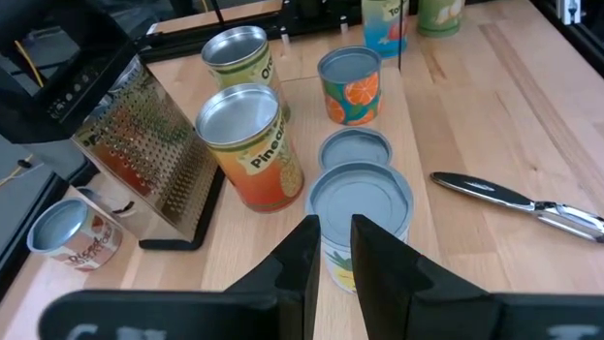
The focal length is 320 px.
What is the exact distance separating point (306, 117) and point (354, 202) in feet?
0.642

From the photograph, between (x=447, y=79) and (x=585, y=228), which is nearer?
(x=585, y=228)

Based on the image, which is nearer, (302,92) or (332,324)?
(332,324)

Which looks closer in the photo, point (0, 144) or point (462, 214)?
point (462, 214)

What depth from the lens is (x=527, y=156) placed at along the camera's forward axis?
329mm

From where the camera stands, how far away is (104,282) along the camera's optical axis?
0.340 metres

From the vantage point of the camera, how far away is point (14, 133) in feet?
0.713

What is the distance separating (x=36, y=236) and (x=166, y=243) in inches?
5.21

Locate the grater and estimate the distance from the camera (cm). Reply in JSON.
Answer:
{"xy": [151, 148], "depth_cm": 29.3}

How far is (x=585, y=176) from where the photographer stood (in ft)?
0.994

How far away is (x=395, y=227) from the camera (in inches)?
7.09

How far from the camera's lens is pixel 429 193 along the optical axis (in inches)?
12.84

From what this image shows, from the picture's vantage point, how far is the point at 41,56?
112.25 inches

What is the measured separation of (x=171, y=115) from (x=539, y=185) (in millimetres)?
376

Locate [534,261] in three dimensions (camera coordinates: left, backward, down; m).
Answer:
(-0.201, -0.266, 0.079)

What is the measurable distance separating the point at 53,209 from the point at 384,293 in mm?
400

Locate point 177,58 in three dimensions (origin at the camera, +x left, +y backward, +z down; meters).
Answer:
(0.246, -0.622, -0.221)

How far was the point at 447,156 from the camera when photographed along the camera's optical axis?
350 mm
